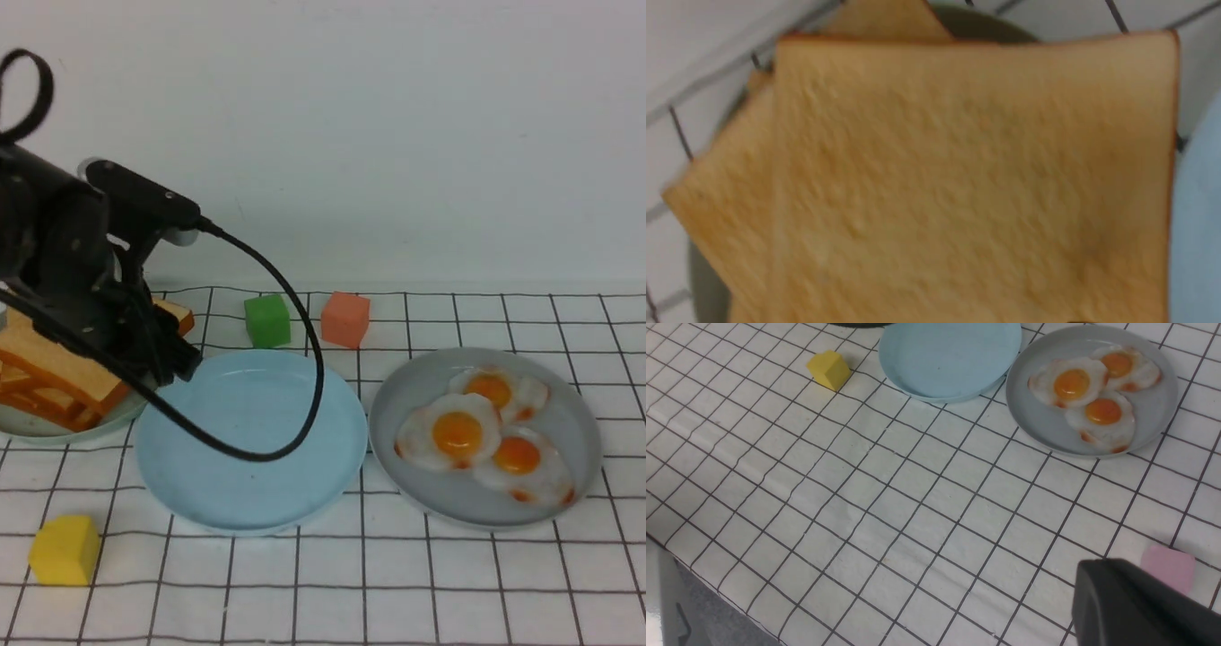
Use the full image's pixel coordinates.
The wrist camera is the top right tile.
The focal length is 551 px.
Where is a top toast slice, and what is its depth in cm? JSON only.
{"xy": [969, 232], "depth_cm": 17.4}
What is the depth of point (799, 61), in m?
0.187
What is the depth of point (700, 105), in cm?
26.3
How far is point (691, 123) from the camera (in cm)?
26.4
